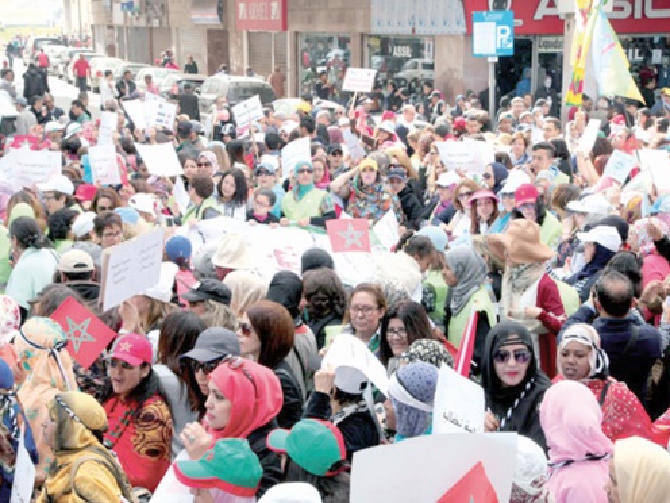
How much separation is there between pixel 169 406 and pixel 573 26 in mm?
18936

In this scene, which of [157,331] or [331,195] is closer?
[157,331]

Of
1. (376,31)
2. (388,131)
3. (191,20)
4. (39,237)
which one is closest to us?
(39,237)

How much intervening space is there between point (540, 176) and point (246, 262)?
12.6 feet

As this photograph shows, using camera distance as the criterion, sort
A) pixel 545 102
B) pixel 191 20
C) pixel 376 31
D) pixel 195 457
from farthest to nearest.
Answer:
pixel 191 20 > pixel 376 31 > pixel 545 102 > pixel 195 457

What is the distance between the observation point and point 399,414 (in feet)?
15.7

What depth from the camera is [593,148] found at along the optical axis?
12.5 meters

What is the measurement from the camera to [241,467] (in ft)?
13.6

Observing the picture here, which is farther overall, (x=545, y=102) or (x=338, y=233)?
(x=545, y=102)

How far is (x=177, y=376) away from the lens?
5.45 m

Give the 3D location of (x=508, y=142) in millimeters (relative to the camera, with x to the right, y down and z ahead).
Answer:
(2046, -1282, 13289)

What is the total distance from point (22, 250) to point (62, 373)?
274 centimetres

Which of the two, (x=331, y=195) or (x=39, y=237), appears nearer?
(x=39, y=237)

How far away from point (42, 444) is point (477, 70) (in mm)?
24056

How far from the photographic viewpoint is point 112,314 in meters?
6.71

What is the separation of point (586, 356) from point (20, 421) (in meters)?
2.56

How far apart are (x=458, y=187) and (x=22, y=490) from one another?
599 cm

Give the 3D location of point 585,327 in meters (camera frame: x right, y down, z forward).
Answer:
(1.19, 0.36, 5.35)

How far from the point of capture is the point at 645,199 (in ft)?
28.8

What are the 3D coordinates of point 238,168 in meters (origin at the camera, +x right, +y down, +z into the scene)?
(-0.88, -0.76, 10.25)

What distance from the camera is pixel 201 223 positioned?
9051mm

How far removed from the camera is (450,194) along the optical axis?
33.7 ft

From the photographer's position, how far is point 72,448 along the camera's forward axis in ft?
14.0
